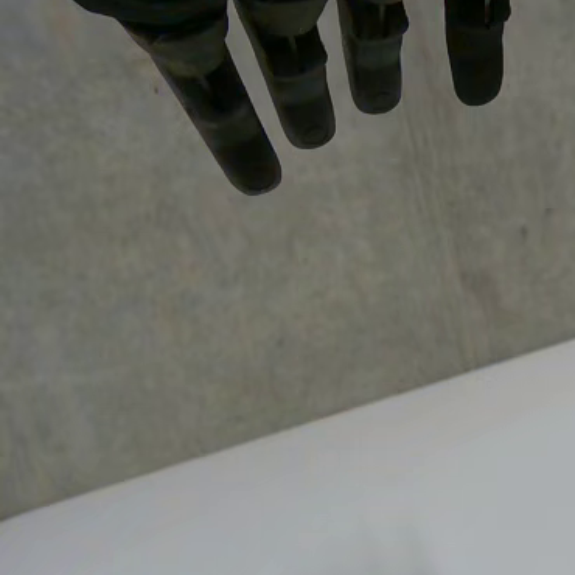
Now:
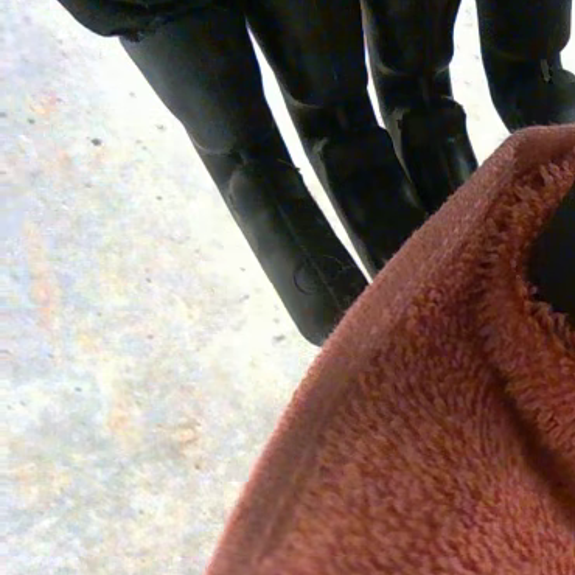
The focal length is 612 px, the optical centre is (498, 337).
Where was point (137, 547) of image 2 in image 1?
[103, 172]
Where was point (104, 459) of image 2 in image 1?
[49, 69]
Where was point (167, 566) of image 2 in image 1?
[137, 194]
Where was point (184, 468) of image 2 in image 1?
[142, 91]
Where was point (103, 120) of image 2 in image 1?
out of view
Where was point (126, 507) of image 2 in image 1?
[84, 127]
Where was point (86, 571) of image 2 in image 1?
[53, 190]
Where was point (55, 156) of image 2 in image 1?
out of view
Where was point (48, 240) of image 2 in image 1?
out of view
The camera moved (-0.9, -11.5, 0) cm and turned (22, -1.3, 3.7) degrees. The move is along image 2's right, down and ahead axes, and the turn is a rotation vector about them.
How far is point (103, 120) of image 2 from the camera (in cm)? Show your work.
In image 1: out of view, so can't triangulate
Depth ≈ 64.5 cm
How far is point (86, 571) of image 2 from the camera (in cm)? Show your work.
In image 1: (53, 190)
Lens distortion: too large to triangulate
Depth ≈ 59.1 cm
